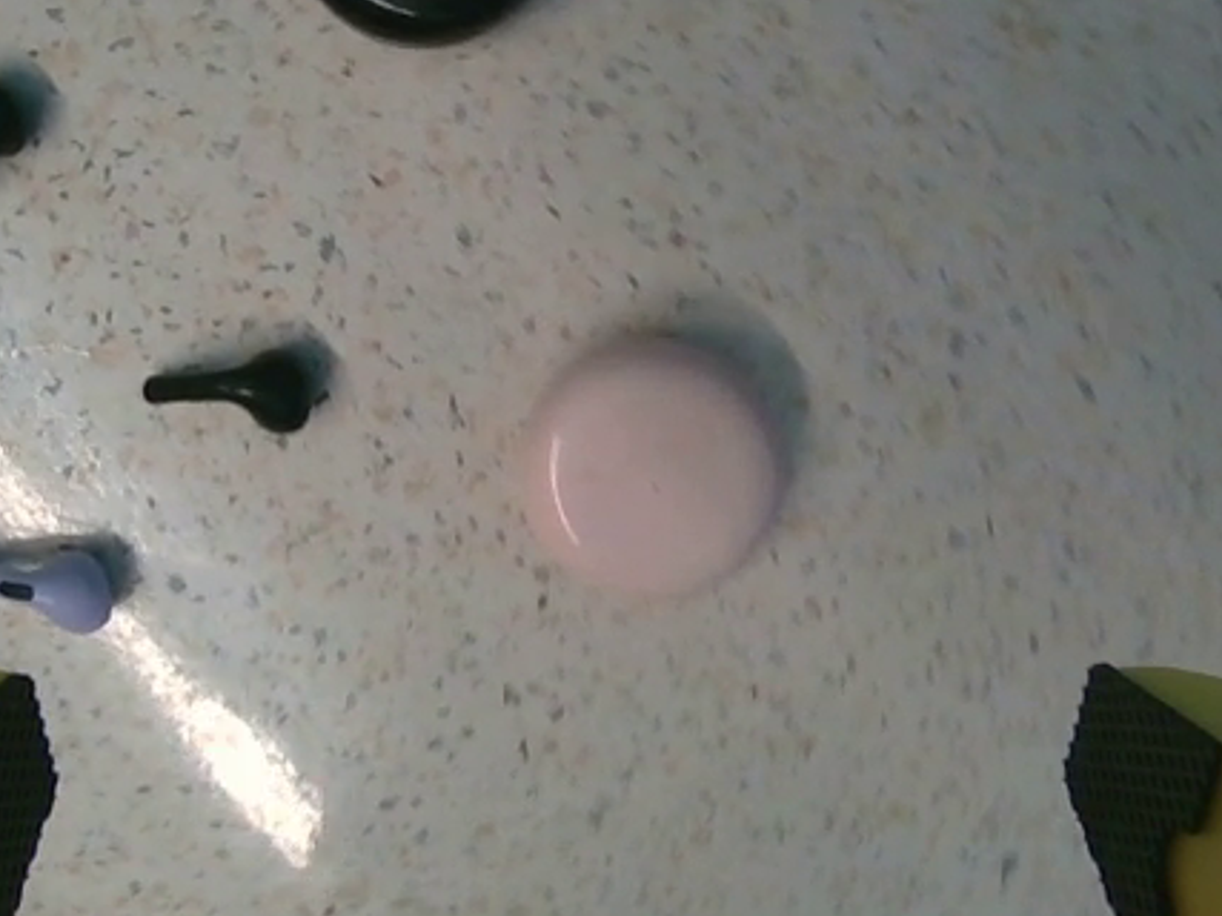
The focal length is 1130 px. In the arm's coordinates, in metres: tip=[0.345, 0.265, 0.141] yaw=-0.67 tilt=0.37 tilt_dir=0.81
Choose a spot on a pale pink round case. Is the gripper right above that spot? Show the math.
Pale pink round case: at (651, 465)
Spot straight below the gripper: (532, 439)
Offset right in the image ≈ 0.021 m
Offset up in the image ≈ -0.004 m
Image right, in the arm's axes = (cos(yaw), sin(yaw)) = (cos(-0.67), sin(-0.67)) = (0.784, -0.621)
Image up, in the arm's axes = (-sin(yaw), cos(yaw)) = (0.621, 0.784)
Move = offset right × image right + offset up × image up = 0.021 × (0.784, -0.621) + (-0.004) × (0.621, 0.784) = (0.014, -0.016) m
New position = tip + move = (0.345, 0.265) + (0.014, -0.016) = (0.359, 0.249) m
Distance to move = √(0.014² + (-0.016)²) = 0.021 m
Lined up (within 0.02 m)? 0.021 ≥ 0.02, so no
